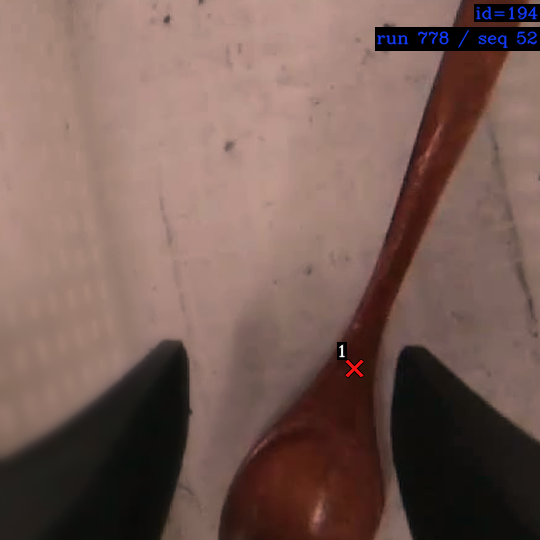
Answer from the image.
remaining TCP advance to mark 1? In the pointing direction, the distance still to close between the jaws and mark 1 is 3.2 centimetres.
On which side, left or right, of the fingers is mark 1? Mark 1 is positioned to the gripper's right.
